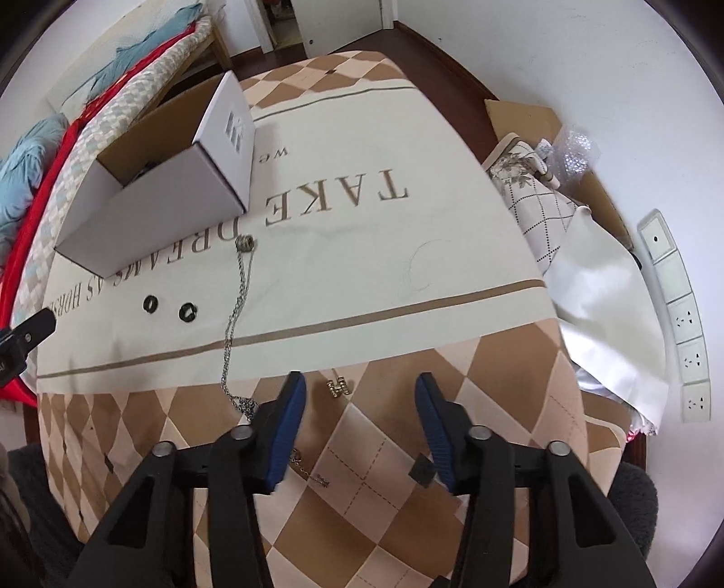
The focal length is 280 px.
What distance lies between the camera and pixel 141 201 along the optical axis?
13.1 centimetres

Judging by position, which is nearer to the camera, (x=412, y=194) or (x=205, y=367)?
(x=205, y=367)

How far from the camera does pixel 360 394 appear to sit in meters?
0.135

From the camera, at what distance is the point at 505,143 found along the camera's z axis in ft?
1.554

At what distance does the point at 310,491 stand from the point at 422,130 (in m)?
0.261

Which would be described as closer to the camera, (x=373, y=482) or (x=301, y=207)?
(x=373, y=482)

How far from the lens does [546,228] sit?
0.408m

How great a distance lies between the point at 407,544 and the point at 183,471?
119 millimetres

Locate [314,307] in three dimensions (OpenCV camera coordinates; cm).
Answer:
(-2.5, 0.0, 15.2)

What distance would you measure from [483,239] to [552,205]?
17.31 inches

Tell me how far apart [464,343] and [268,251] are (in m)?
0.127

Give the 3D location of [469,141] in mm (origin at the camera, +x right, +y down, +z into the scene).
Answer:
(368, -555, 762)

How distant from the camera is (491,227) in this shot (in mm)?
157

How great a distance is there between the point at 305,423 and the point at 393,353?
59 millimetres

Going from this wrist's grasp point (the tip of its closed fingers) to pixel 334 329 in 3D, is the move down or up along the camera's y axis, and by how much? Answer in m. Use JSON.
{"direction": "up", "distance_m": 0.025}

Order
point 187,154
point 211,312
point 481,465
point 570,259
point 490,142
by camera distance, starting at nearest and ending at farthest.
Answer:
point 481,465, point 187,154, point 211,312, point 570,259, point 490,142

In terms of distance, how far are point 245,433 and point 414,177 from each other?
0.177 meters

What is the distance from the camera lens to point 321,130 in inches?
7.90

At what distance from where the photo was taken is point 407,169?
177mm

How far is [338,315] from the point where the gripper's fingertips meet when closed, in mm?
40

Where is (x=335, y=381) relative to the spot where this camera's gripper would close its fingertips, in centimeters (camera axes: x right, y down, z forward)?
(-1.4, 0.1, 1.0)

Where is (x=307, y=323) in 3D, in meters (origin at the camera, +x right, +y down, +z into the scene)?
(-0.028, 0.008, 0.150)

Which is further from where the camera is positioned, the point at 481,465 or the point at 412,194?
the point at 412,194

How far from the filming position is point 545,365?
12.8 cm

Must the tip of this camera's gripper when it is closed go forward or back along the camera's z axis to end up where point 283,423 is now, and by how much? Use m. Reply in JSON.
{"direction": "back", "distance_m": 0.047}

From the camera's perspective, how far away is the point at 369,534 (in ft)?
0.363

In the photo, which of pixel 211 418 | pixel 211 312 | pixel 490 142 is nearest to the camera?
pixel 211 418
